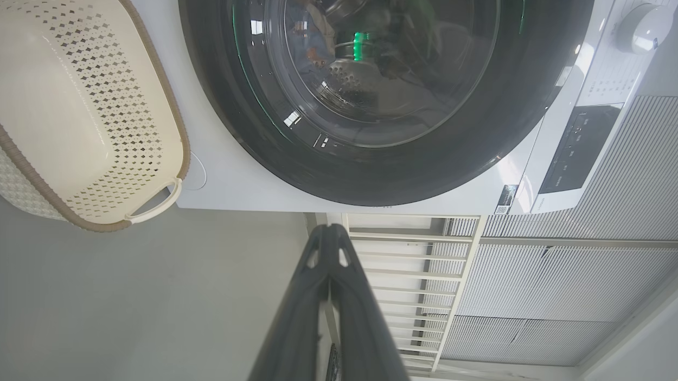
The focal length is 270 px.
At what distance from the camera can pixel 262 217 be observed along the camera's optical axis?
3.274ft

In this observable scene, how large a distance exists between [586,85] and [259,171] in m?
0.483

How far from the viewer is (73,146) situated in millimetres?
381

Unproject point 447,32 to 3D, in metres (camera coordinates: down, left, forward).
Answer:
(-0.196, -0.134, 0.322)

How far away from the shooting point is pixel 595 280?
1554 mm

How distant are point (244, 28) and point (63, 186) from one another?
0.348 m

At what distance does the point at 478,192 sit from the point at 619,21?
0.857ft

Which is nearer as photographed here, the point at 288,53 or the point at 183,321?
the point at 288,53

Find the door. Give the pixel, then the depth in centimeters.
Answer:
[249,120], 37.1 centimeters

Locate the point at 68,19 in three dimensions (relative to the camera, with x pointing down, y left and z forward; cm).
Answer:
(-21.6, 34.1, 30.5)

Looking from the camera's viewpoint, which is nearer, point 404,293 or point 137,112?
point 137,112

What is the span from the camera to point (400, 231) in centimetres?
164.2

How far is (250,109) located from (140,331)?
0.473 metres

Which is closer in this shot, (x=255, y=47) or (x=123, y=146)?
(x=255, y=47)

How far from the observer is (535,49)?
275 millimetres

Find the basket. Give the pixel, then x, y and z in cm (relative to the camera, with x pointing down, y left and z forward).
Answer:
(162, 104), at (-13.5, 27.5, 40.4)

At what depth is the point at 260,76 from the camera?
1.172 ft

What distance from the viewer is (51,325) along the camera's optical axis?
344 millimetres

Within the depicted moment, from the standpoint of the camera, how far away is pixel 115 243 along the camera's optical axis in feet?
1.449
